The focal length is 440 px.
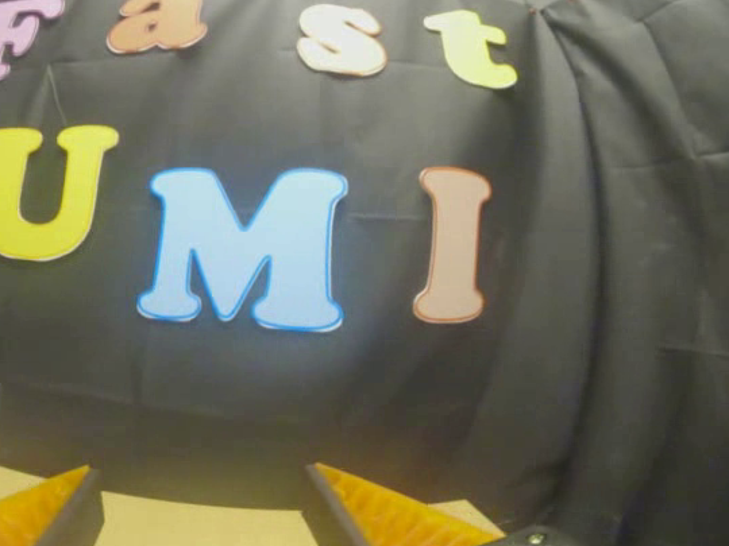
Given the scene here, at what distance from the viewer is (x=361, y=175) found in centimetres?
79.6

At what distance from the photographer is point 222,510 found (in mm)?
605

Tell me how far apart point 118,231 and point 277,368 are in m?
0.409

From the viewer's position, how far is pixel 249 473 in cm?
68.2

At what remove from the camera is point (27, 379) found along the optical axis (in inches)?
24.04

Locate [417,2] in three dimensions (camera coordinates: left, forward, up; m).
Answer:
(-0.223, 0.978, 0.817)

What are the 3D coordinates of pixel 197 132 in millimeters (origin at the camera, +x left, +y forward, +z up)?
(308, 762, 316)

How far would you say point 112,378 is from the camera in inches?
25.98

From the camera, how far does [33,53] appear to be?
26.96 inches

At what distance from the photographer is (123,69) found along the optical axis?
744 millimetres

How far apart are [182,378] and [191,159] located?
0.464 metres

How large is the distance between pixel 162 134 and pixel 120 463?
737 millimetres

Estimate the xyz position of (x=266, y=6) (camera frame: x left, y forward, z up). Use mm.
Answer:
(174, 867, 744)

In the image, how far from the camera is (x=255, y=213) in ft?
2.451

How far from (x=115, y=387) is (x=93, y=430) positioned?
0.111 meters

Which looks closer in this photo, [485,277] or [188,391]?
[188,391]

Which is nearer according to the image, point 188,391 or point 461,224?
point 188,391

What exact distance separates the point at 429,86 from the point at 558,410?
2.673 feet

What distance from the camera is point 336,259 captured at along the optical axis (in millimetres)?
756

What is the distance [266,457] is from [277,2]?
1.152 meters
